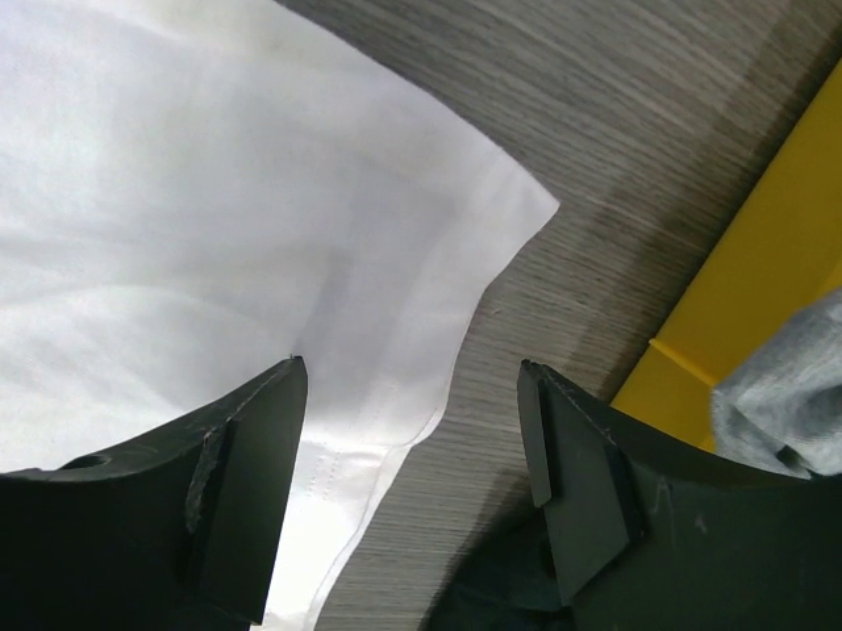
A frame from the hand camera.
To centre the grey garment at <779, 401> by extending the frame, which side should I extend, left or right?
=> right
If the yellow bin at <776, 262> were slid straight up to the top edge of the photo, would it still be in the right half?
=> yes
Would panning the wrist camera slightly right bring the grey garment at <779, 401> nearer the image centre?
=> yes
